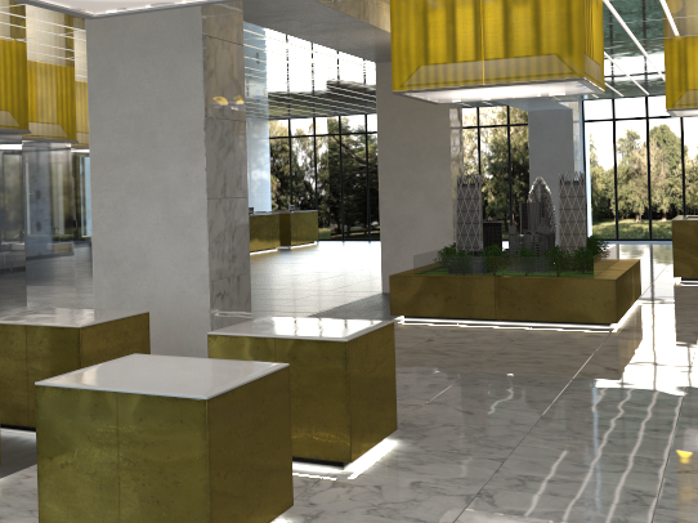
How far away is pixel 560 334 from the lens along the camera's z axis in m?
19.8

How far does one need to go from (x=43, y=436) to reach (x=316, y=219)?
1755 inches

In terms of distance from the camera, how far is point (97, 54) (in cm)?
1378

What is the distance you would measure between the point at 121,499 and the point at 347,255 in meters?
35.1

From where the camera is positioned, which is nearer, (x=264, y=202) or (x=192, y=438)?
(x=192, y=438)

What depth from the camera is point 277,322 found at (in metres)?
11.1

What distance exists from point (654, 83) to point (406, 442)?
34787 mm

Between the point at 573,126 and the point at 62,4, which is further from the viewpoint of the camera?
the point at 573,126

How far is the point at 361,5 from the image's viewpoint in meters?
19.9

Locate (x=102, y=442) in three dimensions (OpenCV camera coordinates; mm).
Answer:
(-1595, 1219, 7271)

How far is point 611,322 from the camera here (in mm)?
20512

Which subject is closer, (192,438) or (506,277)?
(192,438)

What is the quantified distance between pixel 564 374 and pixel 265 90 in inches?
971

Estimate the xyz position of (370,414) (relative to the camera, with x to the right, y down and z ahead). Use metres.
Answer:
(0.15, 1.37, 10.53)

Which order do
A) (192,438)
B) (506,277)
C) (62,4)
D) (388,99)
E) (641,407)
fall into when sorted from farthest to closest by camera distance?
(388,99) > (506,277) > (641,407) > (62,4) > (192,438)

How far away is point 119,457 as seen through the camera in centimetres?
724

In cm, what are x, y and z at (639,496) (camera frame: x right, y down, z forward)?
(210, 180, 973)

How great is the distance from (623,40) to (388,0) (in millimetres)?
10454

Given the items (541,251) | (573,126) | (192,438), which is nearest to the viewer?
(192,438)

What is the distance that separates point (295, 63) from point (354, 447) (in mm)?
21972

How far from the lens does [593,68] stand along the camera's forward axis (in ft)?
69.9

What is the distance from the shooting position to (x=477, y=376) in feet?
50.3

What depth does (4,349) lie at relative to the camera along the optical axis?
10.9 m
